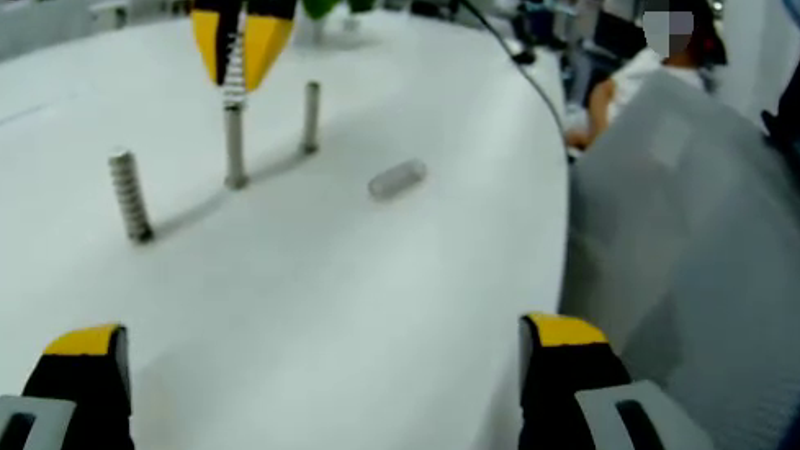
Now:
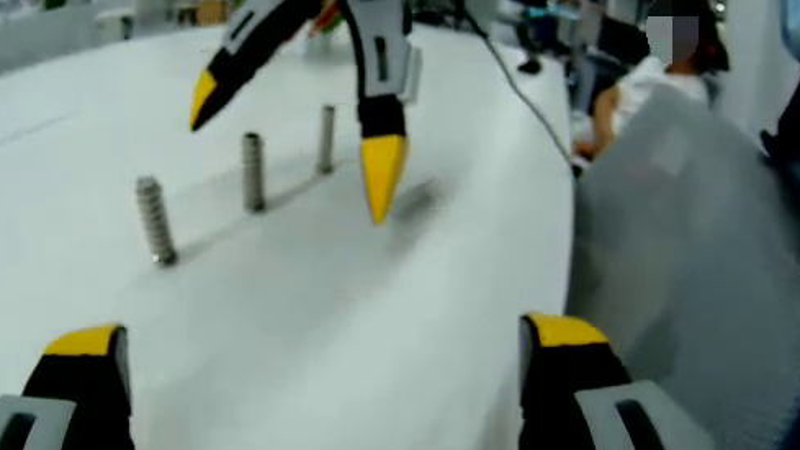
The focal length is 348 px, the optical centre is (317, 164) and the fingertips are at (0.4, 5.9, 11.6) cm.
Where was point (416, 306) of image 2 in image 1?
[405, 293]
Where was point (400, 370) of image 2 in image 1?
[388, 359]
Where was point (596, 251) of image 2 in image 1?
[591, 244]
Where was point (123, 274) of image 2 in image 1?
[99, 251]
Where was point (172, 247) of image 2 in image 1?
[147, 223]
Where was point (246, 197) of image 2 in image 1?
[227, 173]
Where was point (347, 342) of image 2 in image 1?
[331, 328]
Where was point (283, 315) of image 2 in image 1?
[262, 294]
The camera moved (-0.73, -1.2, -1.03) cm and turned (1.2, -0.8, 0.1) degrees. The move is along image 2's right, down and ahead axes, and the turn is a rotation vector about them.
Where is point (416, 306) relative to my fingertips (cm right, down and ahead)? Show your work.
In image 1: (405, 293)
Lens distortion: too large to triangulate
Depth by eye ≈ 17.8 cm
Right of the camera ≈ 5.5 cm
Down from the camera ≈ 7.9 cm
From the fingertips = (right, down, depth) − fingertips = (5.5, 7.9, 17.8) − (0.4, 5.9, 11.6) = (5.1, 2.0, 6.2) cm
Is that point where the fingertips would close? no
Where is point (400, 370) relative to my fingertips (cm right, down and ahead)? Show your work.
In image 1: (388, 359)
Lens distortion: too large to triangulate
Depth by eye ≈ 14.2 cm
Right of the camera ≈ 3.9 cm
Down from the camera ≈ 9.8 cm
From the fingertips = (right, down, depth) − fingertips = (3.9, 9.8, 14.2) − (0.4, 5.9, 11.6) = (3.5, 3.9, 2.6) cm
Is that point where the fingertips would close? no
